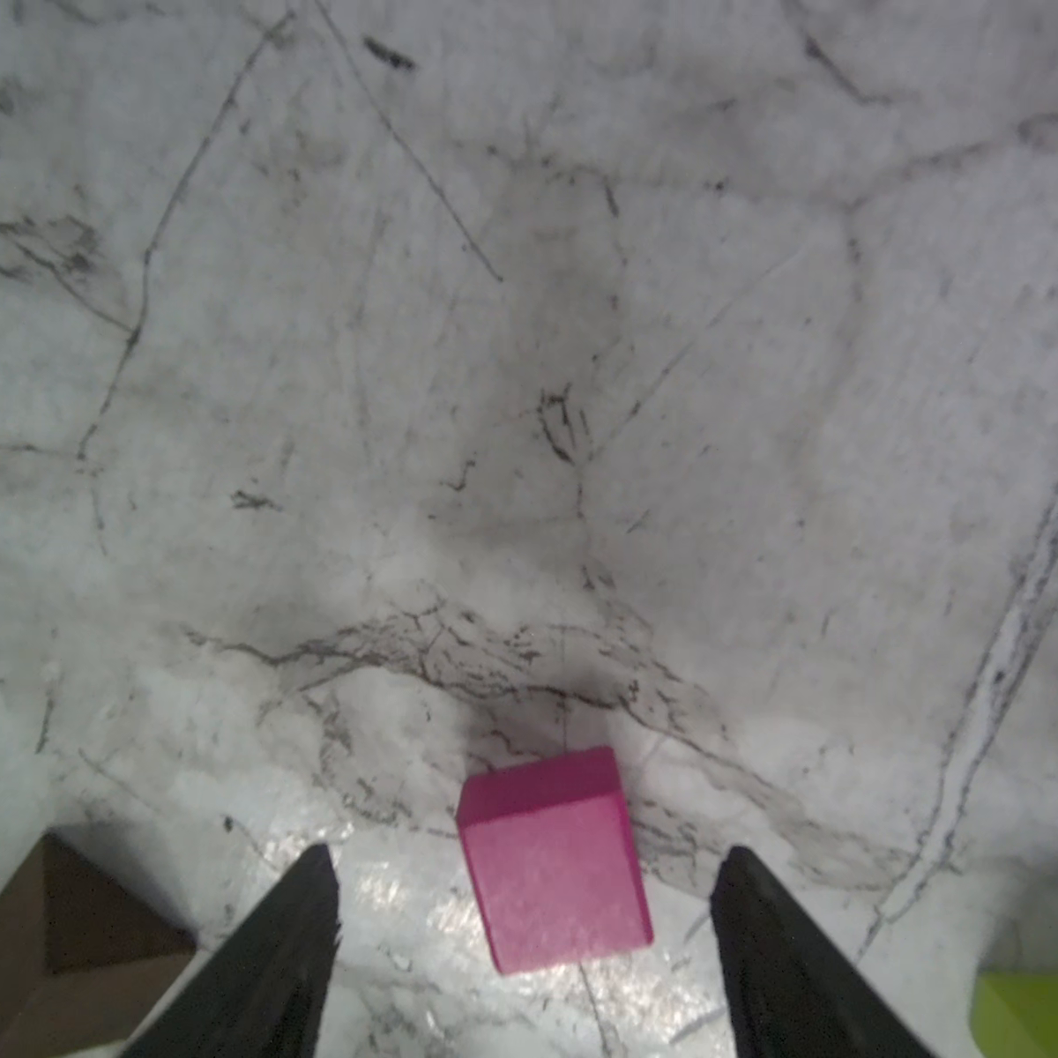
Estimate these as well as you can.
Going to the brown block seen at (78, 953) after the magenta block seen at (541, 817), would the gripper head right or left?

Left.

From the viewpoint of someone standing in front of the camera but facing toward the lens, on which side, left or right, does the brown block seen at (78, 953) sit relative to the magenta block seen at (541, 817)?

Right.

